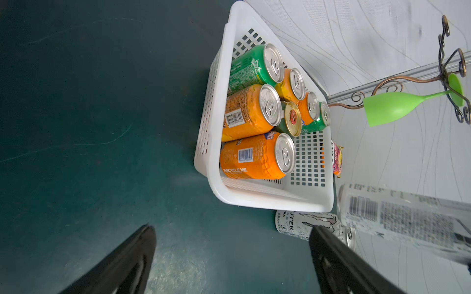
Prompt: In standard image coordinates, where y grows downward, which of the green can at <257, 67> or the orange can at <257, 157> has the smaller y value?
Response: The green can

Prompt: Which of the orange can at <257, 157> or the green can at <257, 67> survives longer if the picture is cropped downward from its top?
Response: The orange can

